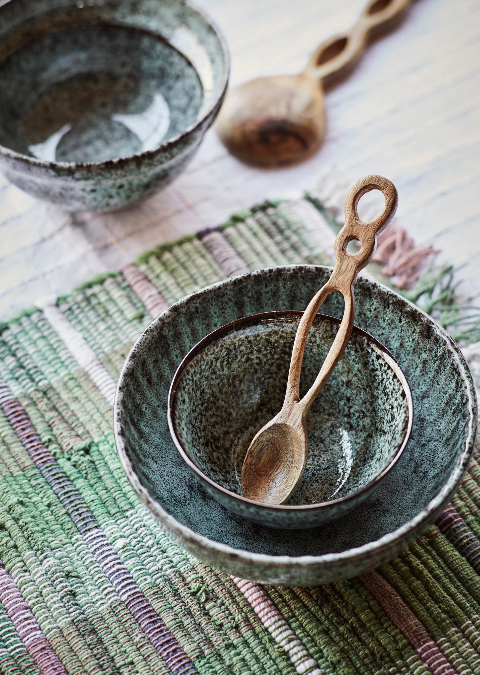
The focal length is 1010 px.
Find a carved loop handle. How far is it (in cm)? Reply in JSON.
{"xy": [340, 285], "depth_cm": 55.5}
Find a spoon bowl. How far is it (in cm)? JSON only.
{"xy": [276, 462], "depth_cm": 56.5}
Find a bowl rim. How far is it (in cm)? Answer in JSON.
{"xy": [278, 318], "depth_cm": 59.1}
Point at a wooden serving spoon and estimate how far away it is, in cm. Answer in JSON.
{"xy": [290, 424], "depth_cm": 55.9}
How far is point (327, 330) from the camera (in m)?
0.59
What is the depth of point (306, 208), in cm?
76.6
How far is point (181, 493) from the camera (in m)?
0.55
